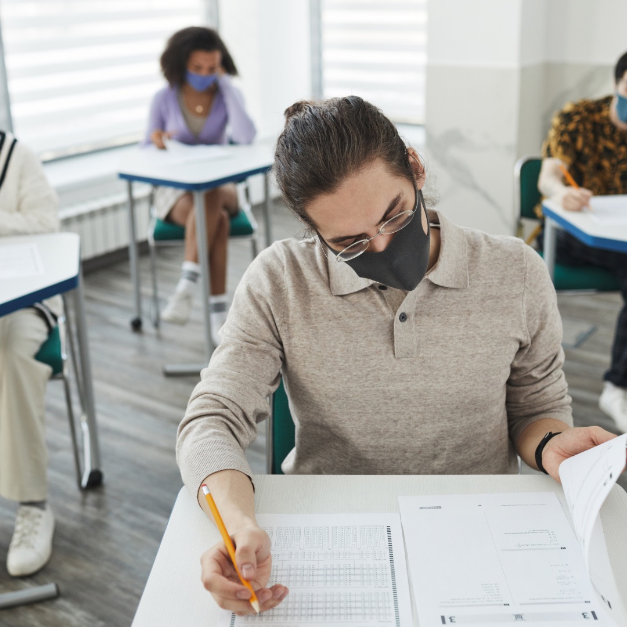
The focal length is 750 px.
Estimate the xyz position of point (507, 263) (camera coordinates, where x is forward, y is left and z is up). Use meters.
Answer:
(1.23, -0.32, 0.08)

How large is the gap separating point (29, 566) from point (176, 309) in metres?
1.46

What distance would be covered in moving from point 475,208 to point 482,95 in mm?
593

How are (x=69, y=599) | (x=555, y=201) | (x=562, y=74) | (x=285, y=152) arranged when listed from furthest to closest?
(x=562, y=74)
(x=555, y=201)
(x=69, y=599)
(x=285, y=152)

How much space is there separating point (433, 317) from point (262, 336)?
0.28 metres

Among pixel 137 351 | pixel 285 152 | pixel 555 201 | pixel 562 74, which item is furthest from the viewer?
pixel 562 74

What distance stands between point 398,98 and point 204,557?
16.1 feet

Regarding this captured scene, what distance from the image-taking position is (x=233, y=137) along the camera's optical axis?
3.60 meters

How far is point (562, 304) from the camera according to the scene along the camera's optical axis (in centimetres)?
376

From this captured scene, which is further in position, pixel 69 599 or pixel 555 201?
pixel 555 201

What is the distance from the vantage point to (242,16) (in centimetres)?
515

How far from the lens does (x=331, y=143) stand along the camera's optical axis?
104cm

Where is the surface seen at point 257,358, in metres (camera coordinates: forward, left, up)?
(1.20, 0.09, -0.07)

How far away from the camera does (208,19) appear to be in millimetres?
5168

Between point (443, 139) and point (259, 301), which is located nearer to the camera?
point (259, 301)

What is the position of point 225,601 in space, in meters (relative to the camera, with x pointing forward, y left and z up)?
(0.85, 0.10, -0.33)

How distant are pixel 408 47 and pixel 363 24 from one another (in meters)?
0.41

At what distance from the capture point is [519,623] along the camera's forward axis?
81 centimetres

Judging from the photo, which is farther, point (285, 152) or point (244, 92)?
point (244, 92)

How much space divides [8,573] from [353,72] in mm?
4464

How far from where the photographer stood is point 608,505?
1.02 metres

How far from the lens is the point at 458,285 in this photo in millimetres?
1200

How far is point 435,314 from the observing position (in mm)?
1199
